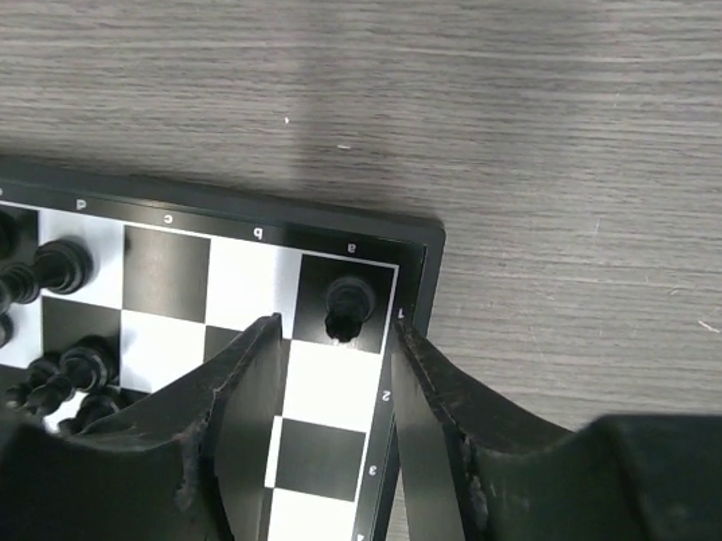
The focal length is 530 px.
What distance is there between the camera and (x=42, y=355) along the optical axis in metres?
0.194

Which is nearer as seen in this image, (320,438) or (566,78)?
(566,78)

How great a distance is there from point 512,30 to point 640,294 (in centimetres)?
10.0

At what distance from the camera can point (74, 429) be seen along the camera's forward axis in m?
0.184

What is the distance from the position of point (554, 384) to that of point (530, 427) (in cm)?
13.3

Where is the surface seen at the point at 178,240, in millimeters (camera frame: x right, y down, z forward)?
(-62, -10, 178)

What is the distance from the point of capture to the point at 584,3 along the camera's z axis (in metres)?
0.165

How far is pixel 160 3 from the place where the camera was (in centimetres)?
17.4

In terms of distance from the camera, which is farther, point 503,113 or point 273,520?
point 273,520

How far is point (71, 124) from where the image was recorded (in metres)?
0.187

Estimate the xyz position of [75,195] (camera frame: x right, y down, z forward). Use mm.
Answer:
(-98, -26, 176)

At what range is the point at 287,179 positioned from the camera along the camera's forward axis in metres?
0.186

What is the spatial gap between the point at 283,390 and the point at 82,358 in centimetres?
7.2

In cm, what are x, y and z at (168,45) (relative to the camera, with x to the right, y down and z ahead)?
(-6.6, -7.7, 17.7)

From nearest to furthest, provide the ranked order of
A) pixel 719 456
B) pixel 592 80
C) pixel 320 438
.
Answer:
pixel 719 456
pixel 592 80
pixel 320 438

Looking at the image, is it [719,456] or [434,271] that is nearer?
[719,456]

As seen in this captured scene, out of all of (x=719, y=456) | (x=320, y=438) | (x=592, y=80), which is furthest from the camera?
(x=320, y=438)

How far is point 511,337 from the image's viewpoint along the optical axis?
19.5cm

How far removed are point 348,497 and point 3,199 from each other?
0.165m

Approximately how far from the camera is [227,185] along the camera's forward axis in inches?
7.42

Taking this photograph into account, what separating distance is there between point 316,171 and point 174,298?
0.067m

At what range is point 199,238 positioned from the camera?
0.177m

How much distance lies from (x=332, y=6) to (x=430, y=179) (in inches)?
2.57
